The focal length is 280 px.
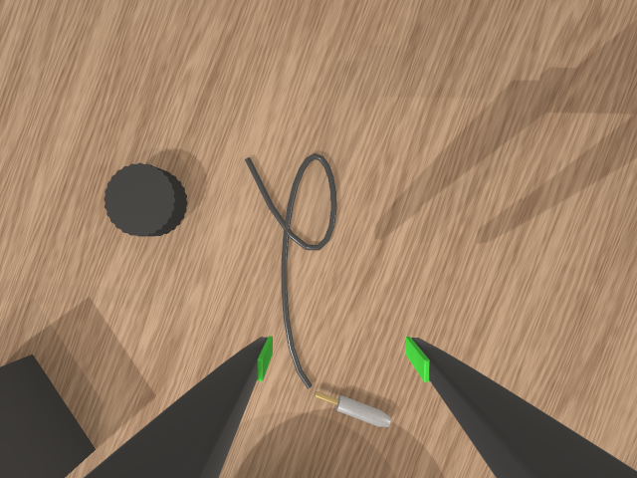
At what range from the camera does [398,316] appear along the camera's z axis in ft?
0.68

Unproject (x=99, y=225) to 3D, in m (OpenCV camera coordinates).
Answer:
(-0.169, -0.010, 0.215)

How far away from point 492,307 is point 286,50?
0.793 feet

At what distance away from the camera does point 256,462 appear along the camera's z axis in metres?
0.21

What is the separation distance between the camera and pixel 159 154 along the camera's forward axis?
0.699ft

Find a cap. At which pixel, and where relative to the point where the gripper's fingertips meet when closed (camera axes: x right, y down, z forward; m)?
[145, 200], offset (-0.131, -0.081, 0.054)

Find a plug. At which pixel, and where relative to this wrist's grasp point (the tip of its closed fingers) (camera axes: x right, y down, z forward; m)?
(357,409), offset (0.017, 0.067, 0.056)

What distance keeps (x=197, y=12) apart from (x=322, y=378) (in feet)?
0.95

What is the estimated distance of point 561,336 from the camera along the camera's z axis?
0.660 feet

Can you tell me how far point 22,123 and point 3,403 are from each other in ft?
0.66

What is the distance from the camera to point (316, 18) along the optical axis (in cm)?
20.7

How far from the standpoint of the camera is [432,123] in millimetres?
204

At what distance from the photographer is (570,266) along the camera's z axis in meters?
0.20

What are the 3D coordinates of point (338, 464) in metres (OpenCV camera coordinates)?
(0.015, 0.168, 0.209)

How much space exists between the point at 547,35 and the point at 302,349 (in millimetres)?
288

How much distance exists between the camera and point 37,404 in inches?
7.92
